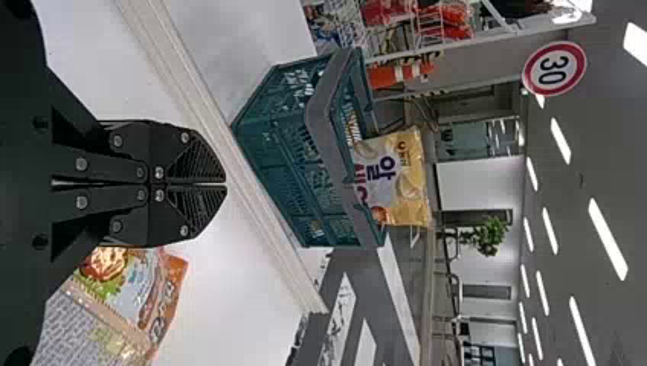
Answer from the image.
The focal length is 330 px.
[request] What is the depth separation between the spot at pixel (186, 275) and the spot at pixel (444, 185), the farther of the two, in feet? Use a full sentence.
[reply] Relative to the camera, the spot at pixel (444, 185) is deeper than the spot at pixel (186, 275) by 30.8 ft.
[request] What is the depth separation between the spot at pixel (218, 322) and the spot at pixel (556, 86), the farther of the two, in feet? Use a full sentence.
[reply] Relative to the camera, the spot at pixel (556, 86) is deeper than the spot at pixel (218, 322) by 7.5 ft.
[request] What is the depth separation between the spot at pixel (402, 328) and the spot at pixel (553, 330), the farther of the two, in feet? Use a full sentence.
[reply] Relative to the camera, the spot at pixel (553, 330) is deeper than the spot at pixel (402, 328) by 8.7 ft.
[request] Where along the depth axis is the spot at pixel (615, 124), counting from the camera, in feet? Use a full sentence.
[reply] The spot at pixel (615, 124) lies at roughly 13.2 ft from the camera.
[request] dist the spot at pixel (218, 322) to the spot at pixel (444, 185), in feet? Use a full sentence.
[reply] Going straight from the spot at pixel (218, 322) to the spot at pixel (444, 185) covers 32.8 ft.
